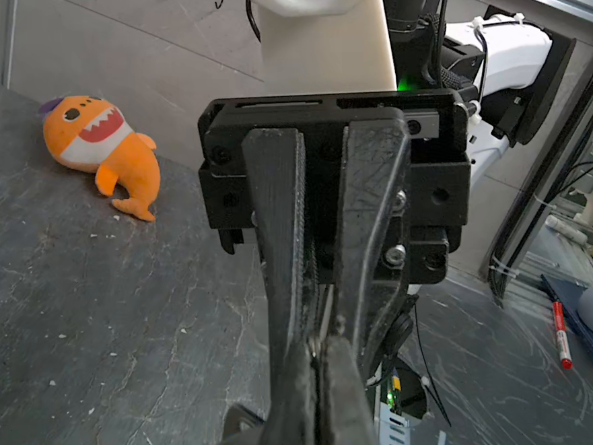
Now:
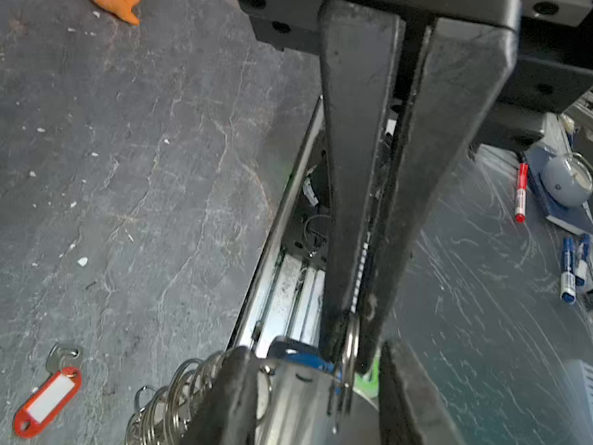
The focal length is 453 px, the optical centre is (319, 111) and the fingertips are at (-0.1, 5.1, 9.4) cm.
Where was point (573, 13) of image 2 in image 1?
[431, 129]
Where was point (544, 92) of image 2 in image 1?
[443, 198]
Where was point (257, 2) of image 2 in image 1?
[223, 157]
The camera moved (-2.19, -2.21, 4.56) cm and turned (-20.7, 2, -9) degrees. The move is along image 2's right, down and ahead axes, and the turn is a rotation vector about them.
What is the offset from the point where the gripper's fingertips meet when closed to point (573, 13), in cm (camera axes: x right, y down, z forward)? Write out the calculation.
In image 1: (431, 129)
Lens distortion: small
Without the rotation = (431, 129) rotated by (20.7, -2, 9) degrees = (428, -21)
Shift in x = 428 - 573 = -145 px
Pixels from centre = 428 - 319 = 109 px
Depth = (focal length * move right - pixels from centre * move ahead) / shift = (453 * (-2.19) - 109 * 4.56) / (-145) = (-992.07 - 497.04) / (-145) = -1489.11 / (-145) = 10.3 cm
Right of the camera = (x - centre x) * depth / focal length = (573 - 319) * 10.3 / 453 = 5.8 cm
Down from the camera = (y - centre y) * depth / focal length = (13 - 111) * 10.3 / 453 = -2.2 cm
Offset = (right, down, depth) - fingertips = (5.8, -2.2, 10.3) - (-0.1, 5.1, 9.4) = (5.9, -7.3, 0.9) cm
If I closed now, would that point be between the fingertips? no
